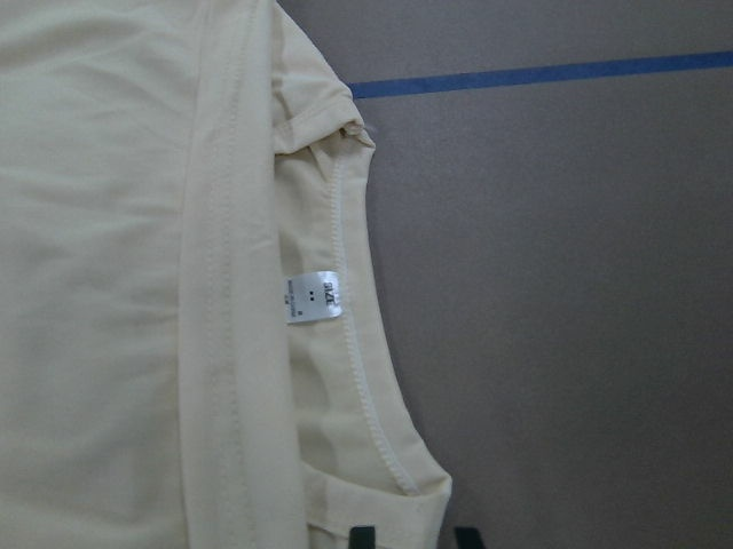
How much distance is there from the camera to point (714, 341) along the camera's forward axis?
0.716 feet

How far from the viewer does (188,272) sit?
0.217 meters

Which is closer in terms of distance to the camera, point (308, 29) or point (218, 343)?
point (218, 343)

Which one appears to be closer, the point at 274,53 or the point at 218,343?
the point at 218,343

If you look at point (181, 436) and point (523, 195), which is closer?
point (181, 436)

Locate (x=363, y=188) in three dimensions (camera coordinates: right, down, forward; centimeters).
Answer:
(-0.2, -3.8, 23.8)

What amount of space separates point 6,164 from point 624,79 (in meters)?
0.299

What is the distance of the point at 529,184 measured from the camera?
0.245 metres

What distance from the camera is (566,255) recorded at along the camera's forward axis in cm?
23.1

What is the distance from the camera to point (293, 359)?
20.5 centimetres

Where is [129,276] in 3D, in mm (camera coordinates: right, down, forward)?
(-95, 1, 212)

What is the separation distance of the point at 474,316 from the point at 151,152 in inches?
6.41

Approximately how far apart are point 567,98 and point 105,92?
0.227m

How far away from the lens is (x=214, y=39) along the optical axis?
270 mm

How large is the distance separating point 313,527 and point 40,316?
127 millimetres

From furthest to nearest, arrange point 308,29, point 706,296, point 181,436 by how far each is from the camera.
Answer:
point 308,29 > point 706,296 > point 181,436

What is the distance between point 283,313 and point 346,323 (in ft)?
0.084

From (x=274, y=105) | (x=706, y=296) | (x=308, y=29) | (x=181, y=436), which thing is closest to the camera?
(x=181, y=436)

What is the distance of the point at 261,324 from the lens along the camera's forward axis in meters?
0.210

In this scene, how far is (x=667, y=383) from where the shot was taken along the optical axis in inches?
8.29

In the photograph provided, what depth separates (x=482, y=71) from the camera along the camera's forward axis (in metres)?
0.271

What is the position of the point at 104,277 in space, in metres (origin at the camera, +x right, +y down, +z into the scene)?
(-0.103, 0.002, 0.208)

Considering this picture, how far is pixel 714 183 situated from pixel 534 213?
0.090 meters
